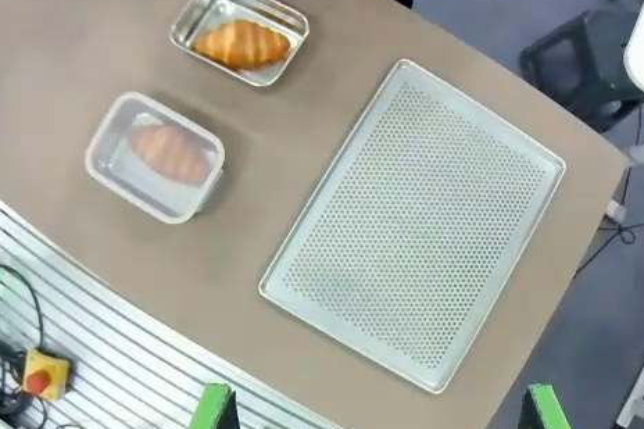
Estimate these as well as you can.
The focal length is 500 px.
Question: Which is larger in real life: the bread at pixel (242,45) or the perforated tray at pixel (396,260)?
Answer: perforated tray

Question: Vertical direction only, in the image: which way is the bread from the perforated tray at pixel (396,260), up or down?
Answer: up

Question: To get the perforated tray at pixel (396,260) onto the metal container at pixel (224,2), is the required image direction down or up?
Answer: up

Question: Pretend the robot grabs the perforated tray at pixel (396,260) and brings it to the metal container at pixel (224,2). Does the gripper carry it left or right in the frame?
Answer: left

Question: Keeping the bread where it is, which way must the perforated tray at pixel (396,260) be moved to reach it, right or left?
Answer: left

